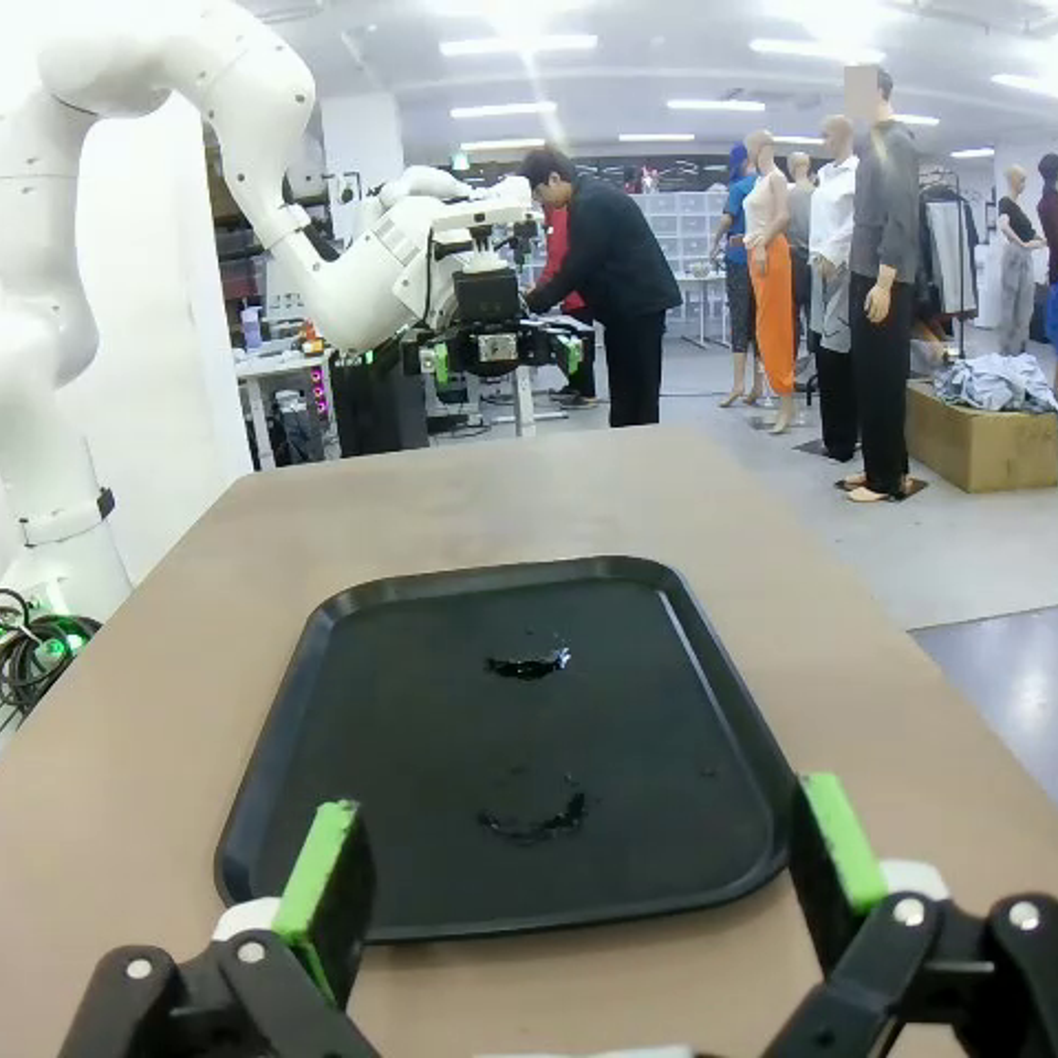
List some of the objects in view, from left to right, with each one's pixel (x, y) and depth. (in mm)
- bottle: [250, 316], 3670 mm
- black plastic tray: [547, 746], 404 mm
- mannequin: [768, 208], 3713 mm
- mannequin: [834, 199], 3319 mm
- mannequin: [884, 243], 2727 mm
- mannequin: [1017, 230], 4607 mm

